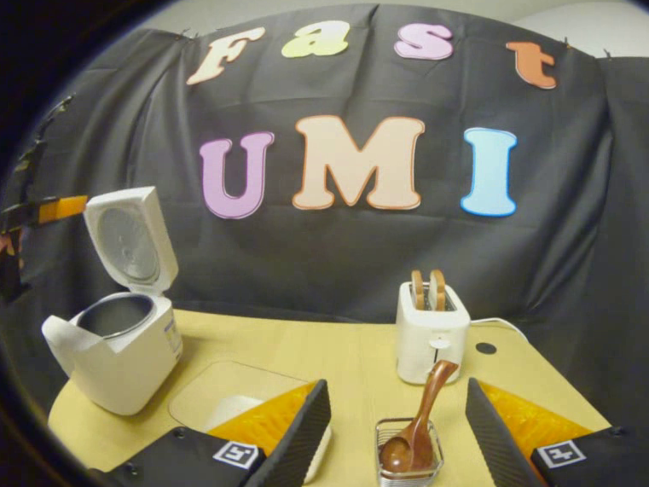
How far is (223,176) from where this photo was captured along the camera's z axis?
0.812 meters

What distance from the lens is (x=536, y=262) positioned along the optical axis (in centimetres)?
66.2

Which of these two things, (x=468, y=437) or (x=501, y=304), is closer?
(x=468, y=437)

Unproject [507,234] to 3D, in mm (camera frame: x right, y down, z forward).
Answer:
(532, -43, 674)

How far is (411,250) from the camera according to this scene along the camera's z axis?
0.762 m

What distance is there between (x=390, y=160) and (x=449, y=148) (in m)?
0.179

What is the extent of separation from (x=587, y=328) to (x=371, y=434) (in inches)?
33.77

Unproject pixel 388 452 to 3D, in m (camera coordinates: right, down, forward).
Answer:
(0.053, 0.278, 0.226)

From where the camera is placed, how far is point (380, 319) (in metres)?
0.814

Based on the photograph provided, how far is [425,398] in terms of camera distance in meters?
0.262

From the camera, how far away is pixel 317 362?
54.3 cm

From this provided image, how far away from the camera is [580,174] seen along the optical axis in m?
0.575

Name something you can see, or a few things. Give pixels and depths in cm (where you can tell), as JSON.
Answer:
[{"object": "rice container", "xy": [216, 392], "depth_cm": 43.0}, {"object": "chopstick holder", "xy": [407, 484]}, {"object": "rice cooker", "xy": [112, 349]}, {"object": "toaster", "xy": [431, 338], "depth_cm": 41.1}]

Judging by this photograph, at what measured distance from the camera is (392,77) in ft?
2.269

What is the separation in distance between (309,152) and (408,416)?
2.543 feet

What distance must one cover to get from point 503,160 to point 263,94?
2.630ft

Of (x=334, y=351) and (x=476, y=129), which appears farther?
(x=476, y=129)
